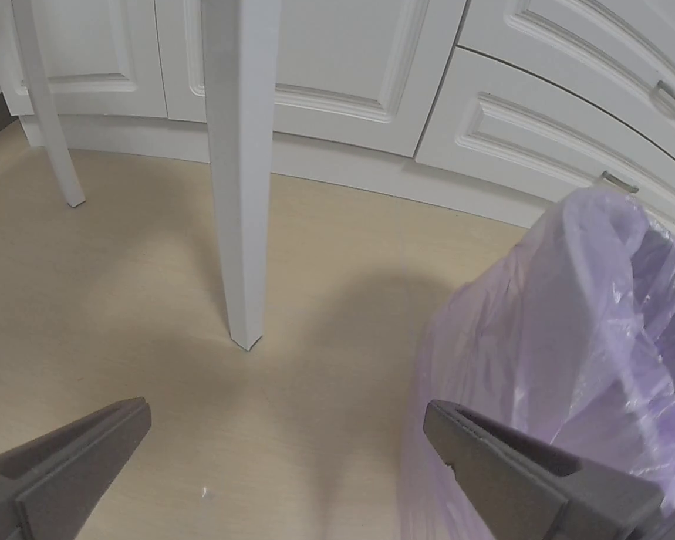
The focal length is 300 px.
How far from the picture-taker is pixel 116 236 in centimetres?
35.3

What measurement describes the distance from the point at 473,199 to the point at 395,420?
0.406 m

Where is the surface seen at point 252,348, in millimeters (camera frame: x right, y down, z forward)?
(-88, 84, 310)

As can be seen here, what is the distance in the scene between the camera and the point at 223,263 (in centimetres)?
21.1

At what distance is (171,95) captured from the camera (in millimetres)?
377

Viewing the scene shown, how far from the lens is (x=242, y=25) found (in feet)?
0.302

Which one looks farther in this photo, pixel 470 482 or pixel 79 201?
pixel 79 201

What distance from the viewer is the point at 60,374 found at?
227 mm

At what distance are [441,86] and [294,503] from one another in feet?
1.662

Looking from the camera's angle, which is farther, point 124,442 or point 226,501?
point 226,501

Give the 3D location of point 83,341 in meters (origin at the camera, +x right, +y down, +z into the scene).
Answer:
(-0.272, 0.083, 0.256)

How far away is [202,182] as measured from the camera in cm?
46.0

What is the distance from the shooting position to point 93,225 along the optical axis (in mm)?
355

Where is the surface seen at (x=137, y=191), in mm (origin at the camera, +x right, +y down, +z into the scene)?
(-320, -127, 415)

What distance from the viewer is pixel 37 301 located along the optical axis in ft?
0.862

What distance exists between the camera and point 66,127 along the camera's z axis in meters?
0.407

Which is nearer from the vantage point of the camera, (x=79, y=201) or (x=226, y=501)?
(x=226, y=501)

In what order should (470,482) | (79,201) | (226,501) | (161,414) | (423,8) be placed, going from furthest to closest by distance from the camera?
(79,201) > (423,8) > (161,414) > (226,501) > (470,482)

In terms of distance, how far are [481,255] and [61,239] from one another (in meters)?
0.653

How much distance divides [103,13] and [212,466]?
1.929 ft

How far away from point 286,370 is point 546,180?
51.5 centimetres

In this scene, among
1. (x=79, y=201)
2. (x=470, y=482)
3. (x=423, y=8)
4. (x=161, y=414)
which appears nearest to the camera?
(x=470, y=482)

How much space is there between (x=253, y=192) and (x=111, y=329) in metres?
0.256
